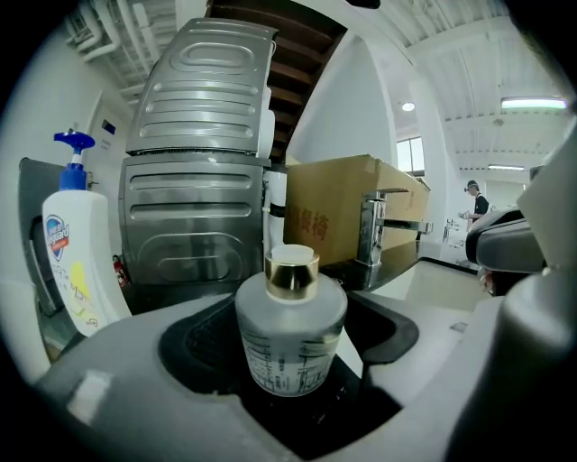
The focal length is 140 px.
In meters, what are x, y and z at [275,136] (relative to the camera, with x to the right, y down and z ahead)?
(-0.220, -1.267, 1.666)

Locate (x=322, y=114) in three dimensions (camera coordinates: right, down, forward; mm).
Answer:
(342, -1269, 1231)

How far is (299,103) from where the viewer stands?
126.5 cm

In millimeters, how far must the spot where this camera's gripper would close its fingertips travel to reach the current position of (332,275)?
161

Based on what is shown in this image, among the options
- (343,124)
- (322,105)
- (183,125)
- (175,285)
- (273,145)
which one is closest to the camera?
(183,125)

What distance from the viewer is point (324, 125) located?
4.050 feet

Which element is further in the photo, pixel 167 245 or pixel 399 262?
pixel 167 245

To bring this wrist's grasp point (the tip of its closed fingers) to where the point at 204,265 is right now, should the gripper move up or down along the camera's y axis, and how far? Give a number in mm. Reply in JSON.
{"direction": "down", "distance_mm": 73}

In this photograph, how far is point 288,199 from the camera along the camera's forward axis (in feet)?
2.266

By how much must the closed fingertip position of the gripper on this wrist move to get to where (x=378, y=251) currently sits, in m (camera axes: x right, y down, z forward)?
(0.192, -0.001, 0.171)

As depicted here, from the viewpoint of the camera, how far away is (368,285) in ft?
0.693

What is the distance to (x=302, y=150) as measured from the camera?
166.8cm

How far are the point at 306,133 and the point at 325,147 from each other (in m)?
0.530

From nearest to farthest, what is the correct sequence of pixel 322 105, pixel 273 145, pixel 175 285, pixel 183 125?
pixel 183 125 < pixel 175 285 < pixel 322 105 < pixel 273 145

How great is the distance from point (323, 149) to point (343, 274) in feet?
4.633

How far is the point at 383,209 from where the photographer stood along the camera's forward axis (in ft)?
0.884

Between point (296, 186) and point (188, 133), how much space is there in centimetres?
46.2

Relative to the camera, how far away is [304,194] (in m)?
0.549

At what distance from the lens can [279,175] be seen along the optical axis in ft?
3.715

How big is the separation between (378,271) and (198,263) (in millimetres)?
520

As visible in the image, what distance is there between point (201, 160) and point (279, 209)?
32.79 inches

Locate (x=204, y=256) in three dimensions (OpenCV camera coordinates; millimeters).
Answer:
(-290, 94, 404)

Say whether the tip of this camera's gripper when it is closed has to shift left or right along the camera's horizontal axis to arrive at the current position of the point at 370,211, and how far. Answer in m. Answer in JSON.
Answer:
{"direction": "right", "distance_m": 0.167}

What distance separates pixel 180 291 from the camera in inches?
14.86

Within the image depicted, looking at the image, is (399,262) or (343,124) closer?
(399,262)

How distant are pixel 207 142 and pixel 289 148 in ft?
6.361

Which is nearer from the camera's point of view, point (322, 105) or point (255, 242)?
point (255, 242)
